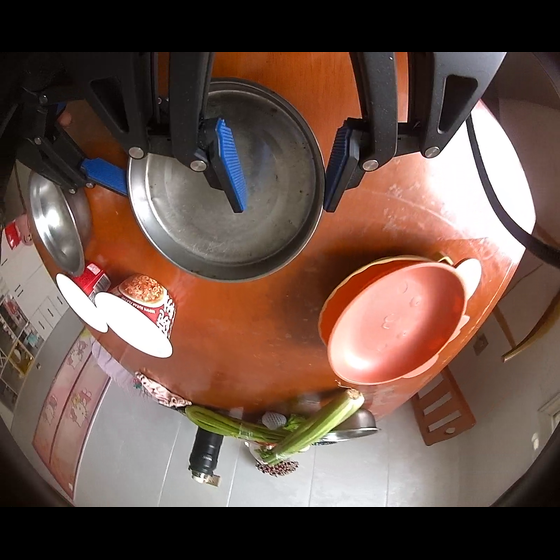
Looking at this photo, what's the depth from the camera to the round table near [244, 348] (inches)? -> 10.6 inches.
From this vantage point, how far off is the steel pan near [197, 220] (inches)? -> About 5.8 inches.
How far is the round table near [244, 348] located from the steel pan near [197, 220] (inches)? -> Just about 7.5 inches.
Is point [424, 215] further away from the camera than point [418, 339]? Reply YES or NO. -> NO
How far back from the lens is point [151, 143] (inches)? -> Somewhere near 2.5 inches.
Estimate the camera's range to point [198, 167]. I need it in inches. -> Depth: 3.0 inches.
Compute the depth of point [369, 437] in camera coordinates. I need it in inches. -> It's roughly 30.8 inches from the lens.
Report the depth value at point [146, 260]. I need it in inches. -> The depth is 7.7 inches.
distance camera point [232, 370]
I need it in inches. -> It's 12.7 inches away.
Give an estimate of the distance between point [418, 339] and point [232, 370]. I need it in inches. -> Roughly 11.2 inches in a straight line.
